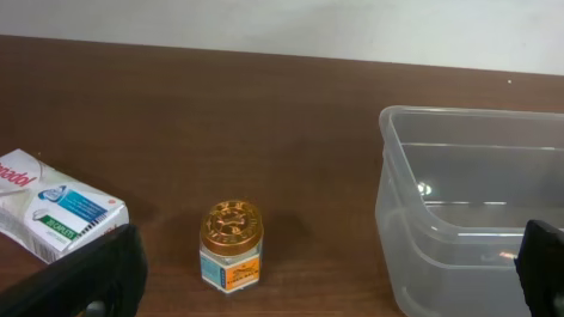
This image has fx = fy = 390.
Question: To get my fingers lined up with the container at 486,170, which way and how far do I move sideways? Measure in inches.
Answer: 5.3 in to the right

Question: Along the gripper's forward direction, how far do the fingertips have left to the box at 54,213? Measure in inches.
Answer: 5.0 in

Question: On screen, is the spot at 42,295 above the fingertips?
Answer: No

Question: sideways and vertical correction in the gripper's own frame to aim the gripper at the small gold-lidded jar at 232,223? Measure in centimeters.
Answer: 6.6 cm to the left, then 10.3 cm down

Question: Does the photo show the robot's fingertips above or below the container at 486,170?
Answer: Below

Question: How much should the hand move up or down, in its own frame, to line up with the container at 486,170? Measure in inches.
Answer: 5.2 in down

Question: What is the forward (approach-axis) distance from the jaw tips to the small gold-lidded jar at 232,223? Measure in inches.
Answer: 4.6 in

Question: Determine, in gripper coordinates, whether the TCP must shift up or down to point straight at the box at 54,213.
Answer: Down

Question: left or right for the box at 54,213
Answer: Left

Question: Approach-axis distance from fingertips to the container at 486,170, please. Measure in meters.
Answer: 0.217 m

